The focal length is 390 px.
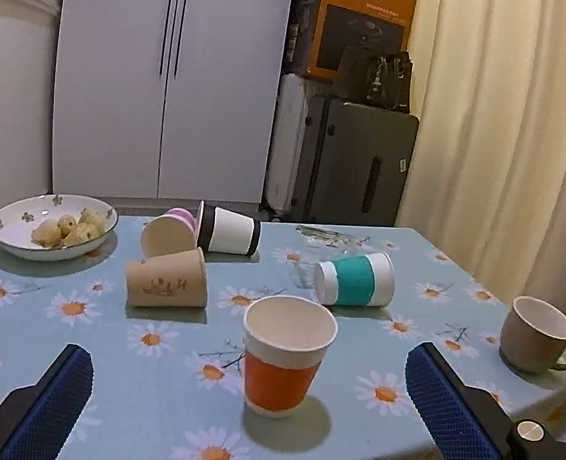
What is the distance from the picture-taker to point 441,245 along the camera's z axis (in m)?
1.394

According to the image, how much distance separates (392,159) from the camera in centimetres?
144.5

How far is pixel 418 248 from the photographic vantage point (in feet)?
2.434

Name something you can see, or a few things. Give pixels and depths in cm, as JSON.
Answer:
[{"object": "tan cup", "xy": [166, 278], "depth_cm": 40.4}, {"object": "orange cup", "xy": [287, 356], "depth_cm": 27.7}, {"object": "daisy-print tablecloth", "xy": [149, 425], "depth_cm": 27.8}]

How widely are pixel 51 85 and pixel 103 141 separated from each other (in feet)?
1.199

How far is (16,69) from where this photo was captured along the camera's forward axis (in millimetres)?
1007

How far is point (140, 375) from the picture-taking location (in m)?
0.329

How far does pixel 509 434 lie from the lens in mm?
66

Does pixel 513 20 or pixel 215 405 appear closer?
pixel 215 405

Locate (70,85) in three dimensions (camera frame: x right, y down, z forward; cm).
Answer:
(-89.3, -62.5, 141.9)

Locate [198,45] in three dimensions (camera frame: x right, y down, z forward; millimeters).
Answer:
(-348, -792, 1526)

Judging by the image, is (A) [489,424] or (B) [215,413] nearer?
(A) [489,424]

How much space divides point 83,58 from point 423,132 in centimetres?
141.6

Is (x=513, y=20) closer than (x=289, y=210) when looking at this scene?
Yes

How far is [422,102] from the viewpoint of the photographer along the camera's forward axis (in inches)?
55.54

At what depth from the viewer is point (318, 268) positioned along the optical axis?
1.645 ft

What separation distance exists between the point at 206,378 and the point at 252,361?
7.8 cm

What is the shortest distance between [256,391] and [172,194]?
1575 mm
